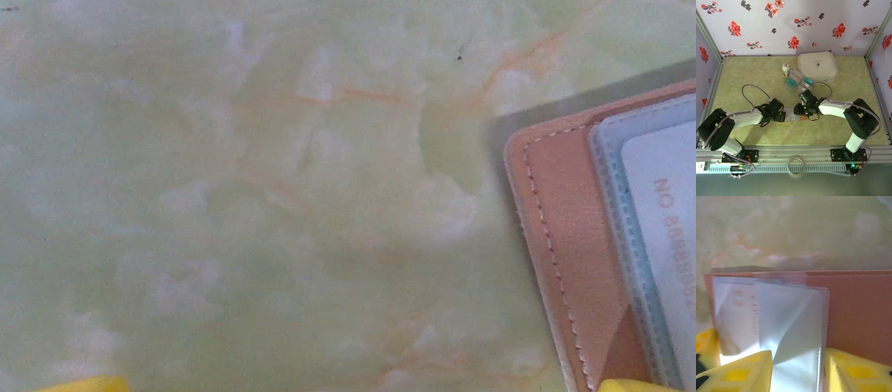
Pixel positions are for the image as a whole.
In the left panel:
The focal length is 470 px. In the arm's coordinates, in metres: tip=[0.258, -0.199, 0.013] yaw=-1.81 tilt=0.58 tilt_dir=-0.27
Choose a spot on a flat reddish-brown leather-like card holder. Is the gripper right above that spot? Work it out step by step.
Flat reddish-brown leather-like card holder: pixel (559, 239)
Spot straight below the gripper: (362, 370)
Gap right in the picture ≈ 0.039 m
Gap up in the picture ≈ 0.027 m
Picture right, in the arm's axes = (cos(yaw), sin(yaw)) = (cos(-1.81), sin(-1.81)) = (-0.237, -0.972)
Picture up, in the arm's axes = (-sin(yaw), cos(yaw)) = (0.972, -0.237)
Move = gap right × picture right + gap up × picture up = 0.039 × (-0.237, -0.972) + 0.027 × (0.972, -0.237) = (0.017, -0.044) m
Target = tip + move = (0.258, -0.199) + (0.017, -0.044) = (0.275, -0.243) m
Length of the move = √(0.017² + (-0.044)²) = 0.047 m
Lined up (within 0.02 m)? 0.047 ≥ 0.02, so no
